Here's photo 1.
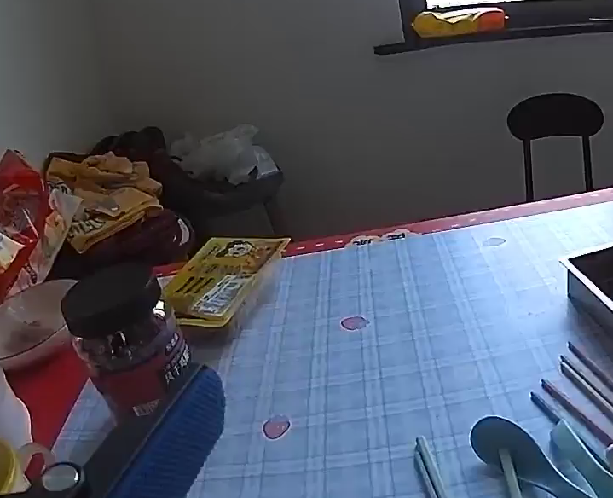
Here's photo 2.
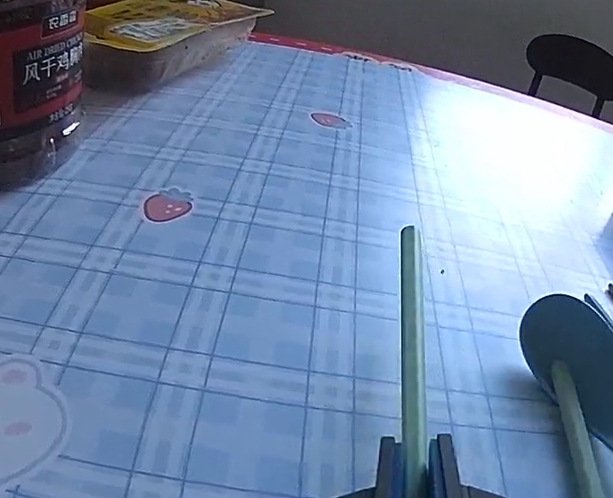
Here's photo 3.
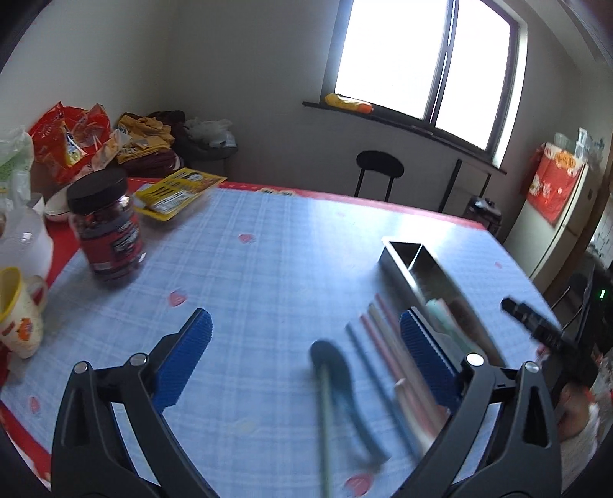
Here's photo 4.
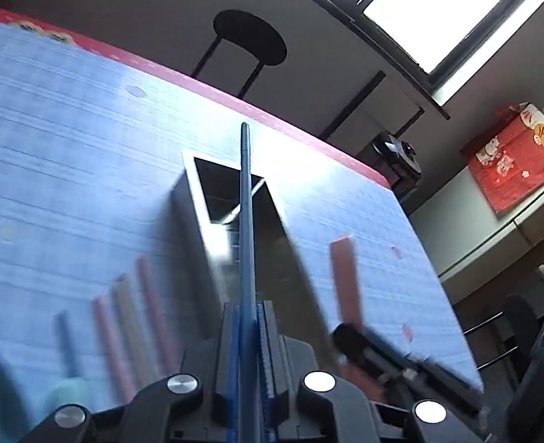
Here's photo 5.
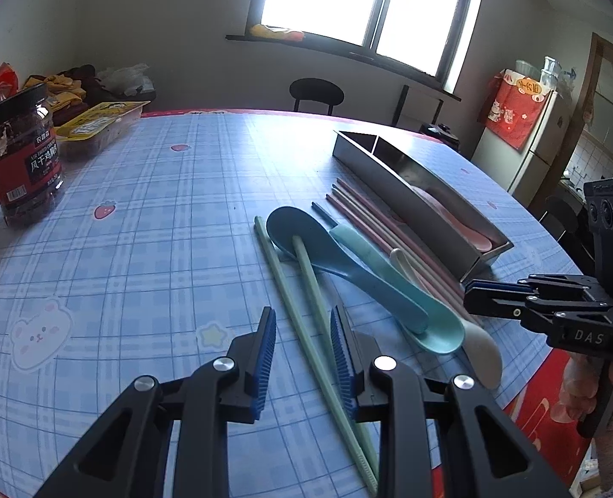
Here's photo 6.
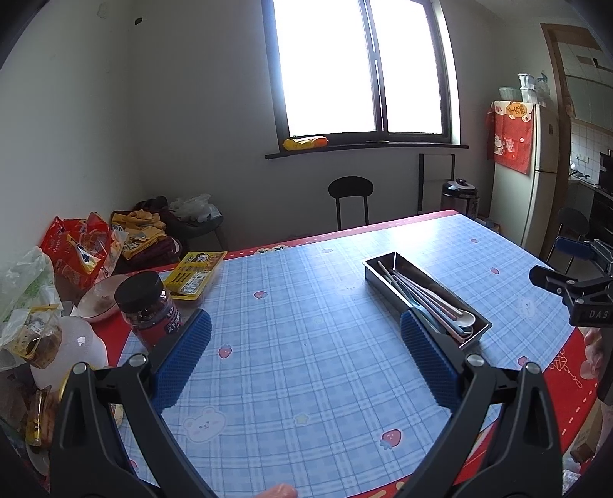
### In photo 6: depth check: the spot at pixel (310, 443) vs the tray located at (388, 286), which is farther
The tray located at (388, 286)

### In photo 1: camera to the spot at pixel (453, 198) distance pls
1.45 metres

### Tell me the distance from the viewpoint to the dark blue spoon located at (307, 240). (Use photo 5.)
0.21 metres

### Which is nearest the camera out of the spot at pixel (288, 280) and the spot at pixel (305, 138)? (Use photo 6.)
The spot at pixel (288, 280)

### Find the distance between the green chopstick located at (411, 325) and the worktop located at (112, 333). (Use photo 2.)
0.11 metres

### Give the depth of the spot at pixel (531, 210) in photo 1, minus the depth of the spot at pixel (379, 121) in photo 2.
0.31 metres

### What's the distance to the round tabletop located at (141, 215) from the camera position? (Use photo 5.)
0.21 metres

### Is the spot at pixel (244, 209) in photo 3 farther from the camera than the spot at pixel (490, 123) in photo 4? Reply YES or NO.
NO

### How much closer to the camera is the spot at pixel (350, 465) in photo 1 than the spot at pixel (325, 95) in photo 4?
1.05 metres

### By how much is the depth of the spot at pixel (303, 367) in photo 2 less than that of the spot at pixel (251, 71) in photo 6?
0.84 metres

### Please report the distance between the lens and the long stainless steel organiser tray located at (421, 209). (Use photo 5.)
0.26 metres

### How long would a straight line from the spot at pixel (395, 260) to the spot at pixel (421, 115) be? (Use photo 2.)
0.22 metres

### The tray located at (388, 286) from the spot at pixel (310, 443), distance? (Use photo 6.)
0.30 metres

